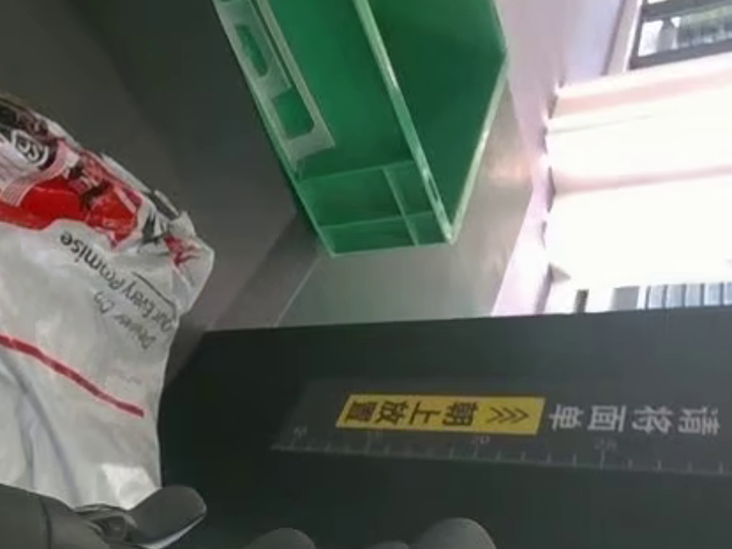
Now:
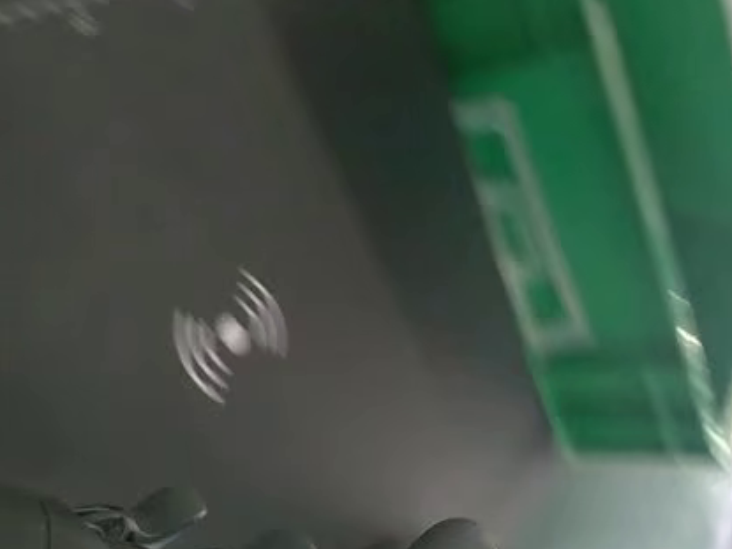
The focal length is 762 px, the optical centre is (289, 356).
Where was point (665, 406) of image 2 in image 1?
[403, 195]
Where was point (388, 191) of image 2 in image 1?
[121, 6]
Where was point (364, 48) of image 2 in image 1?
out of view
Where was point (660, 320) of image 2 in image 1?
[390, 119]
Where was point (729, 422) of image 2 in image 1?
[464, 212]
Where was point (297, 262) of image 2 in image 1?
[33, 75]
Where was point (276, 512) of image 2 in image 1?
hidden
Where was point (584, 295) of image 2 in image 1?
[326, 104]
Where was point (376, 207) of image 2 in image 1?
[110, 22]
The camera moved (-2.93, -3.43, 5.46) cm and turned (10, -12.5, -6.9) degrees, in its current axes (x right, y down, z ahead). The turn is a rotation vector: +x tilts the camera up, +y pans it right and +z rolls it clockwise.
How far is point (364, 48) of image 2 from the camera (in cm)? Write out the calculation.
Same point in image 1: out of view, so can't triangulate
Depth by eye ≈ 37.8 cm
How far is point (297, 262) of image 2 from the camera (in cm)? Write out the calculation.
Same point in image 1: (33, 75)
Lens distortion: small
Corrected for the turn = (33, 75) rotated by (-10, 12.5, 6.9) degrees = (240, 211)
Disparity in x = 240 − 297 = -57 px
Pixels from centre = 240 − 289 = -49 px
Depth = (focal length × move right − pixels from centre × move ahead) ÷ disparity = (762 × (-2.93) − (-49) × 5.46) ÷ (-57) = (-2232.66 − (-267.54)) ÷ (-57) = -1965.12 ÷ (-57) = 34.5 cm
